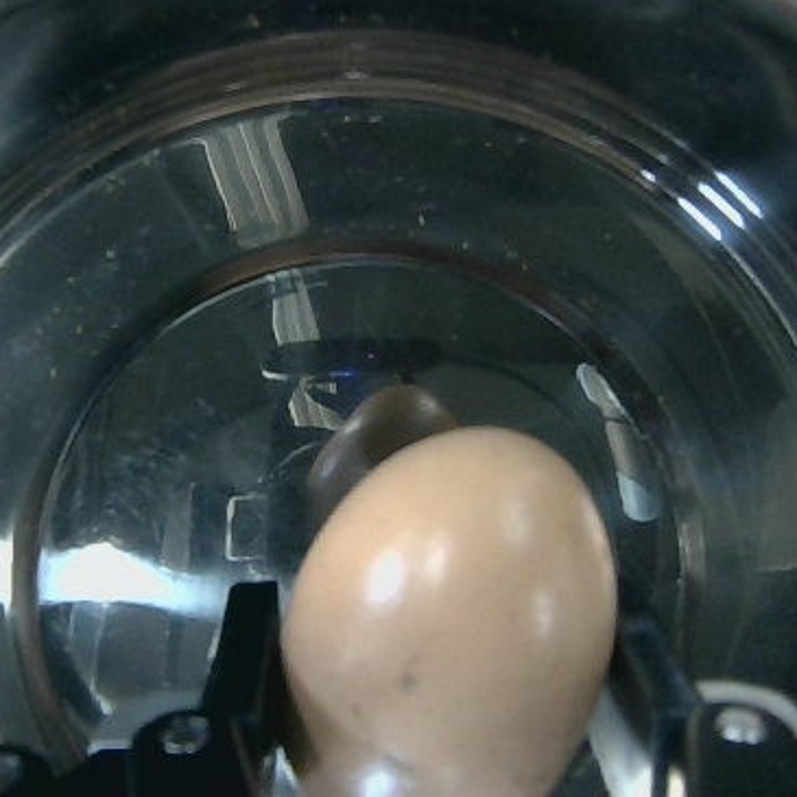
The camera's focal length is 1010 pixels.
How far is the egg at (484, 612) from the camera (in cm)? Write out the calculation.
True span ≈ 4.3 cm
Endpoints: (287, 612), (614, 612)
Span in the image = 614 - 287 = 327 px
Distance from the camera = focal length * true span / span in the image = 1010 * 4.3 / 327 = 13.3 cm
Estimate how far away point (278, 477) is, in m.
0.191
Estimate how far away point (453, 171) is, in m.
0.190
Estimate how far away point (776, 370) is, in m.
0.184
